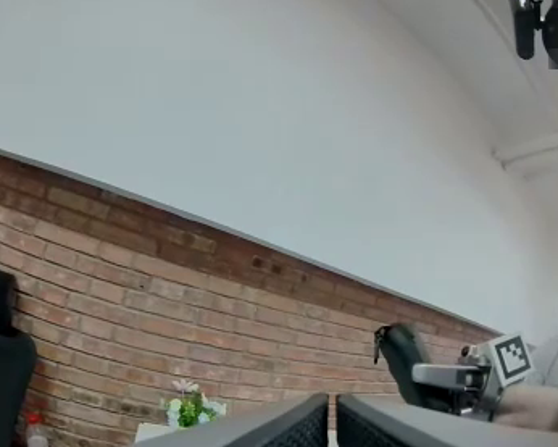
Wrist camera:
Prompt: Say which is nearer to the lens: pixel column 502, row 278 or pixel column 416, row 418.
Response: It's pixel column 416, row 418.

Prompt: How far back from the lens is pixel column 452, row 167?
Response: About 1211 millimeters.

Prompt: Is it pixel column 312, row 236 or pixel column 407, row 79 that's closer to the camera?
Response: Closer: pixel column 312, row 236

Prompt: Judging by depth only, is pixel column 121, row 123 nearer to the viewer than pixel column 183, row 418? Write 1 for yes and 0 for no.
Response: 0

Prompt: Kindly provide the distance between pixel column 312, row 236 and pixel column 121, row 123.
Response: Close to 678 millimeters.

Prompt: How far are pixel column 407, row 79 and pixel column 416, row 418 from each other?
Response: They're about 1597 millimeters apart.

